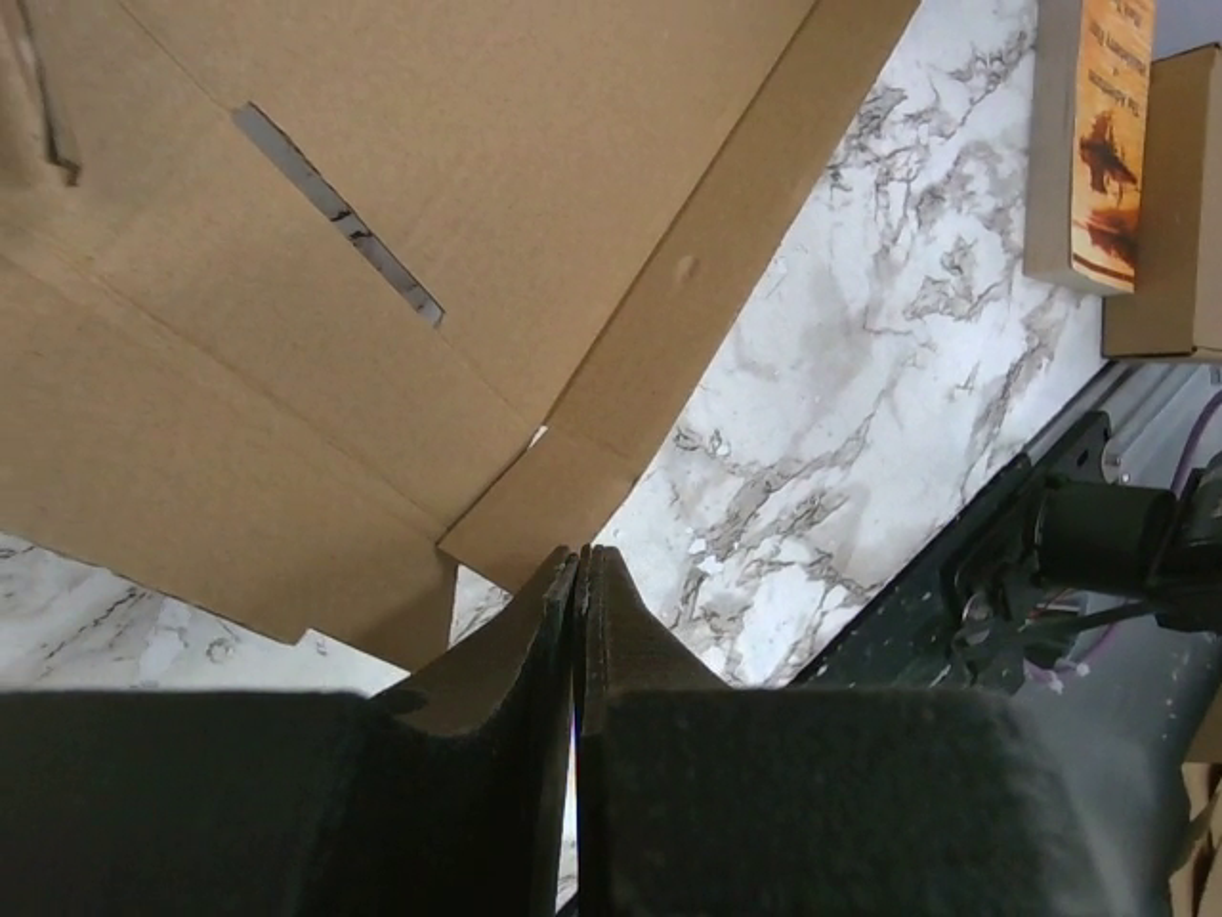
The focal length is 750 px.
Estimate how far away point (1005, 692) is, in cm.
43.7
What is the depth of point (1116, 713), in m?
0.54
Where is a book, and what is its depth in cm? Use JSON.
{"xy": [1093, 42], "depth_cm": 40.3}
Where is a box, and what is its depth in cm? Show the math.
Position in the image: (1169, 319)
Edges: (1162, 62), (1162, 358)
Size in pixels = 358 − 62 = 296 px
Physical size ≈ 17.9 cm
Depth = focal length × physical size ÷ size in pixels = 750 × 17.9 ÷ 296 = 45.4 cm
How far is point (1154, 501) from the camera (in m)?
0.39
